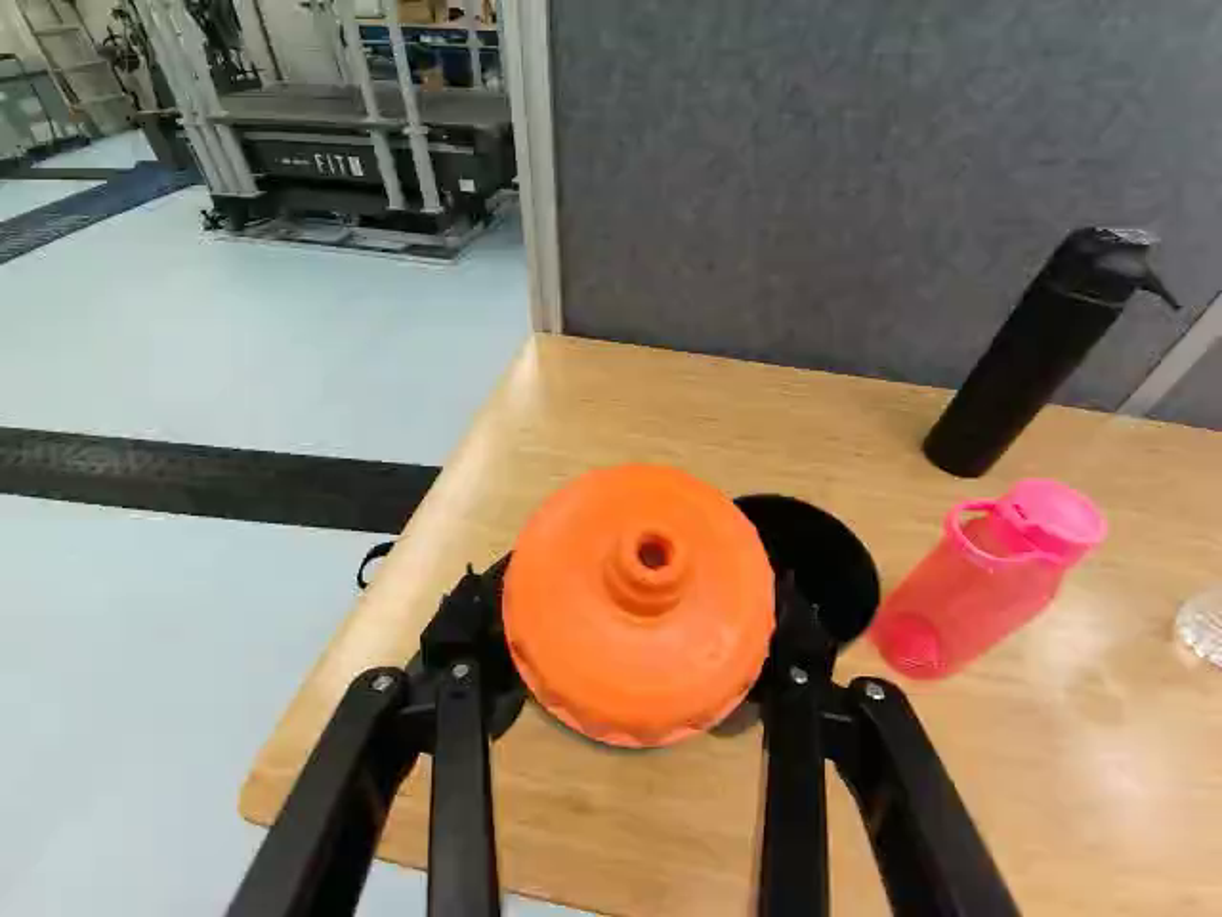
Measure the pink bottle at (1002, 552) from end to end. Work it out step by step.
Actual span ≈ 17.4 cm
Endpoints: (902, 672), (1061, 484)
Apparent span = √((1061 − 902)² + (672 − 484)²) = 246 px
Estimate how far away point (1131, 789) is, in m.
0.305
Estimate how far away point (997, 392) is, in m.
0.452
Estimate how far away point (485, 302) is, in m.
2.188
